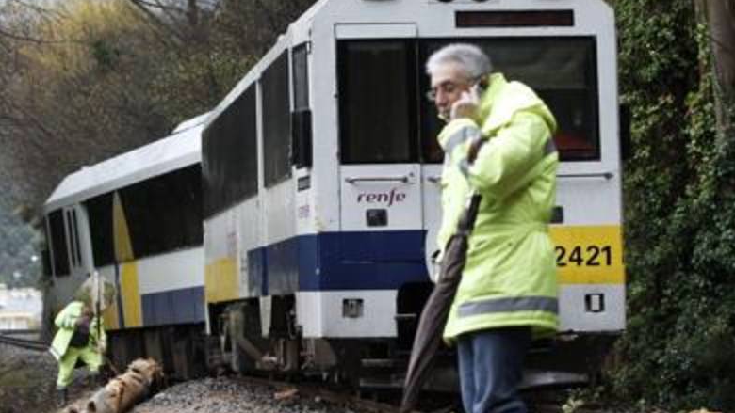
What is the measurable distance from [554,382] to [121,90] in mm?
34562

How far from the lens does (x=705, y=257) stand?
18092 mm

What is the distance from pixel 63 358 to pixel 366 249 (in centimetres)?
964

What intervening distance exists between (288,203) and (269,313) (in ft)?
5.46

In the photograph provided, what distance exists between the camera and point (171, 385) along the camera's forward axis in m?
21.4

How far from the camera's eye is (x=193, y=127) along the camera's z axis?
73.4 ft

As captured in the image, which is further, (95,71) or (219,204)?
(95,71)

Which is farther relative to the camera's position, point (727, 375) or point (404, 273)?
point (727, 375)

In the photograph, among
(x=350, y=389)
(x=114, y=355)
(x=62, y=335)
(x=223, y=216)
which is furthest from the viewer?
(x=114, y=355)

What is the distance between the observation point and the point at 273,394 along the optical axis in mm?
15639

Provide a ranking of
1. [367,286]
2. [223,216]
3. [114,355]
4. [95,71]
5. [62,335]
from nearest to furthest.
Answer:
[367,286], [223,216], [62,335], [114,355], [95,71]

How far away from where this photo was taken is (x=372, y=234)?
11992mm

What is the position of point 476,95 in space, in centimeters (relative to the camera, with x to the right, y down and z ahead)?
(40, -41, 626)

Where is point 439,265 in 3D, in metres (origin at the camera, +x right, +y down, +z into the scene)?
(0.27, 0.22, 6.40)

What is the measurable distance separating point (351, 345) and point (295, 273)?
0.78m

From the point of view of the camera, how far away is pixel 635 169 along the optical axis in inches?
796

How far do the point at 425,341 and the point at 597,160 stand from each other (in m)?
5.88

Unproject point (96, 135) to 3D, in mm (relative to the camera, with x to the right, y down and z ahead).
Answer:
(-7397, -1928, 46343)

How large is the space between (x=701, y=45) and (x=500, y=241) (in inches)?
520

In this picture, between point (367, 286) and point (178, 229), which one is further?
point (178, 229)

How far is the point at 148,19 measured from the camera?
47.2m

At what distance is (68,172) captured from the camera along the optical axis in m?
47.5

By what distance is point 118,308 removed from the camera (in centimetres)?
2434
